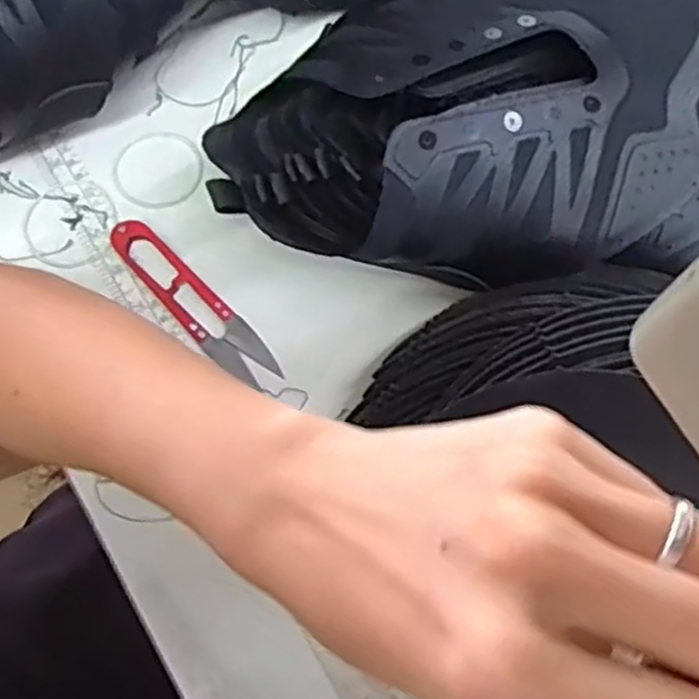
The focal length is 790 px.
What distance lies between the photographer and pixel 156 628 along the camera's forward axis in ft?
1.231

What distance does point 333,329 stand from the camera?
0.427 metres

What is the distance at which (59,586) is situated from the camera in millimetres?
521

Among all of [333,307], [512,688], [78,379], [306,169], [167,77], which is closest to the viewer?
[512,688]

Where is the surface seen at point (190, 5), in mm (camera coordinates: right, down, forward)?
(-86, -186, 427)

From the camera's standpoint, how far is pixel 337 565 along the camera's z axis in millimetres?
190

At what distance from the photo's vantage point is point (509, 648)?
14.6 centimetres

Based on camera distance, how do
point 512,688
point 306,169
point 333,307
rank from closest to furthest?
point 512,688 < point 306,169 < point 333,307

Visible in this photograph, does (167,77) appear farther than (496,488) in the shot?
Yes

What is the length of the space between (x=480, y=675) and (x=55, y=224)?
372mm

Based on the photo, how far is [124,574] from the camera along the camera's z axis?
0.378 metres

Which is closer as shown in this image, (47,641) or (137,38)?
(137,38)

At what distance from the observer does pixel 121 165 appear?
45.7 cm

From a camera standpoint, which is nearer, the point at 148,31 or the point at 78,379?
the point at 78,379

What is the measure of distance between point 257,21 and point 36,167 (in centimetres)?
16.1

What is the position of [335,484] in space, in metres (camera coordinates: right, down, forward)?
(-0.004, 0.035, 0.203)

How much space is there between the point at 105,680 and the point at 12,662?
6.2 cm

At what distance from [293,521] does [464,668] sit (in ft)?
0.231

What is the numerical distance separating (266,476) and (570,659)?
99mm

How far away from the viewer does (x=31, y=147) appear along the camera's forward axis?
44.9cm

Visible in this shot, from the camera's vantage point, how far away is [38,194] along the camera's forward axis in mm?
443

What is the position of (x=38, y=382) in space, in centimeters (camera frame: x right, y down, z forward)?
(-11.9, 1.2, 30.2)

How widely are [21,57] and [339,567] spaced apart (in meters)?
0.311
